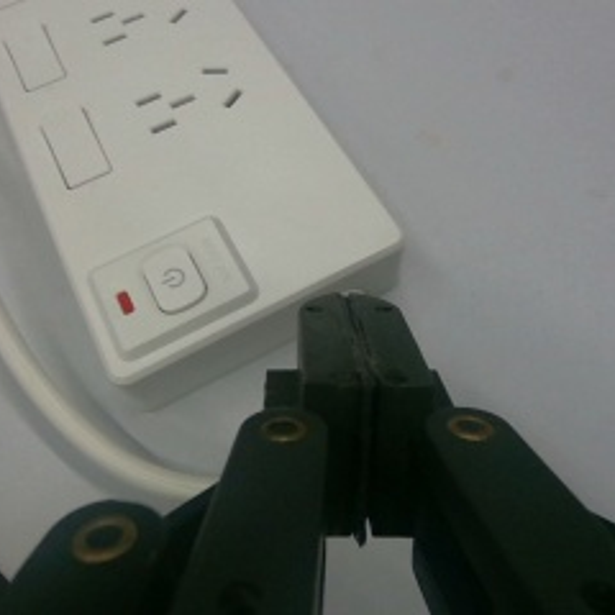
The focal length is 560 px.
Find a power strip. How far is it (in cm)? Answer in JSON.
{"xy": [216, 216], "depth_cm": 15.5}
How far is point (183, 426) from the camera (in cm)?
15.6
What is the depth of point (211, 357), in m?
0.148
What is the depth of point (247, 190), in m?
0.158
